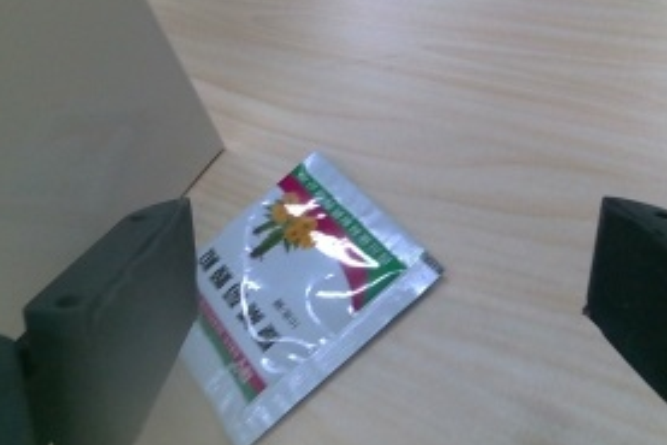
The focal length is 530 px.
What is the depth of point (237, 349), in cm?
16.7
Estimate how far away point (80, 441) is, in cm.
6.6
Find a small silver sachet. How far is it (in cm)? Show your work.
Position in the image: (304, 289)
Edge pixels: (196, 373), (382, 209)
Span in pixels = sqrt((382 - 196)^2 + (373 - 209)^2) = 248 px
Actual span: about 8.2 cm
Distance from the camera = focal length * actual span / span in pixels = 530 * 8.2 / 248 = 17.5 cm
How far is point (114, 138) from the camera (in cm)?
17.8
